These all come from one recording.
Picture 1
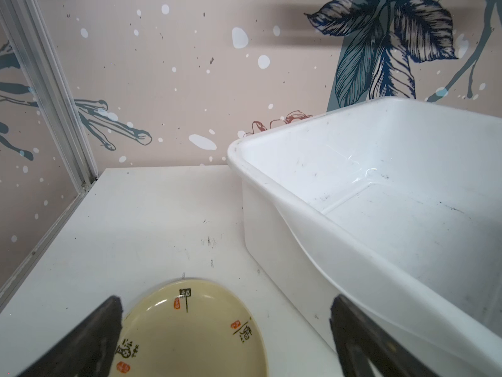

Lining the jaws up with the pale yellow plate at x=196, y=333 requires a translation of 3 centimeters left and 14 centimeters down.
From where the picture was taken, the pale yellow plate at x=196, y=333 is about 22 centimeters away.
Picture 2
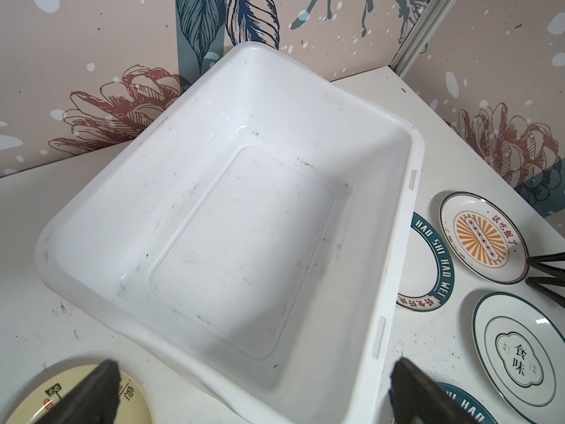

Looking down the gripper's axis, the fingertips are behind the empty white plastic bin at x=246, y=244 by 30 centimeters.
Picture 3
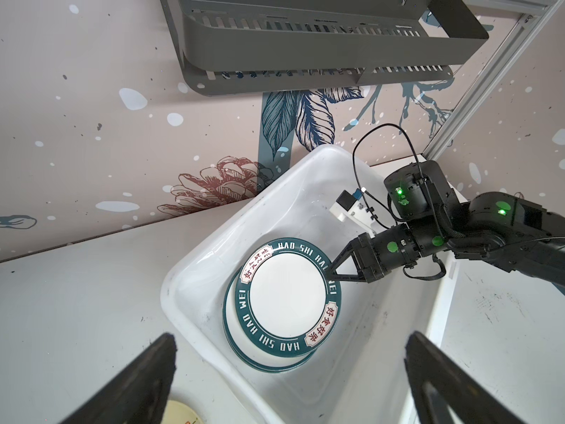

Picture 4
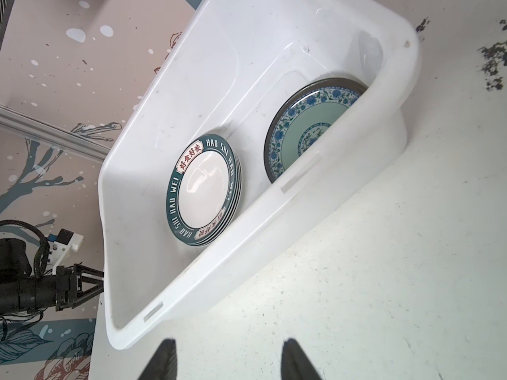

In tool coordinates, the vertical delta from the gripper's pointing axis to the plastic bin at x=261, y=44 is 10 centimeters up.
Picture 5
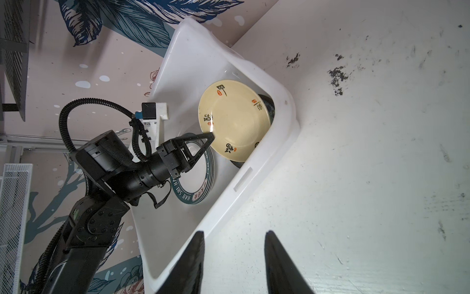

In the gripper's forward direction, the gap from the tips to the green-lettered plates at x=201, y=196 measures 26 centimeters.
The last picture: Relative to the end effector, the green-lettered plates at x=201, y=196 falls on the left.
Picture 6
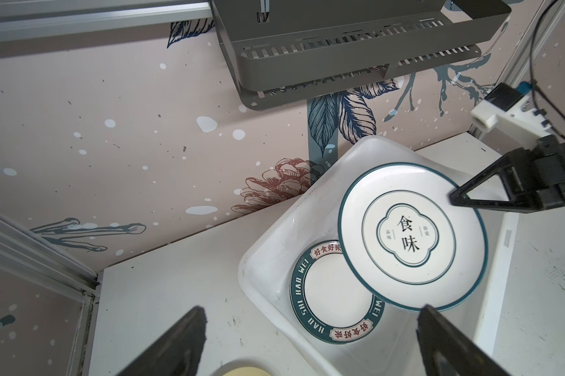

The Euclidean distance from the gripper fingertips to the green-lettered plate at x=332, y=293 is 36 centimeters.
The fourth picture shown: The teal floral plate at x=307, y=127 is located 32 centimeters from the end effector's fingertips.
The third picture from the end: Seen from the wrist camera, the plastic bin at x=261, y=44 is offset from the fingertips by 6 centimeters right.
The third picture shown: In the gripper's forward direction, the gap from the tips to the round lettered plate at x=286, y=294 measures 25 centimeters.
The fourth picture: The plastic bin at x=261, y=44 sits 43 centimeters from the camera.
